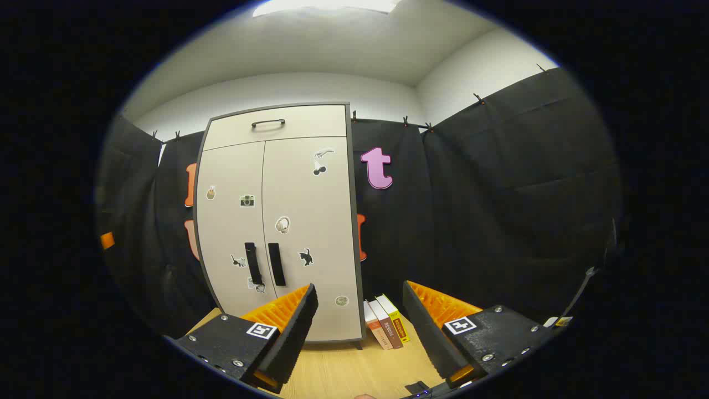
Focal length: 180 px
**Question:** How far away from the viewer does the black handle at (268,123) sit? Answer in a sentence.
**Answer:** The black handle at (268,123) has a depth from the camera of 0.542 metres.

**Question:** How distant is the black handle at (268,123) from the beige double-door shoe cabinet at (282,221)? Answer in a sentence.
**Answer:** The distance from the beige double-door shoe cabinet at (282,221) to the black handle at (268,123) is 0.416 metres.

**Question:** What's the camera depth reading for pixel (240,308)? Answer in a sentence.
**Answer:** Pixel (240,308) lies at roughly 0.475 metres from the camera.

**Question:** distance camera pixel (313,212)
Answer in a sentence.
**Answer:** The camera is separated from pixel (313,212) by 0.558 metres.

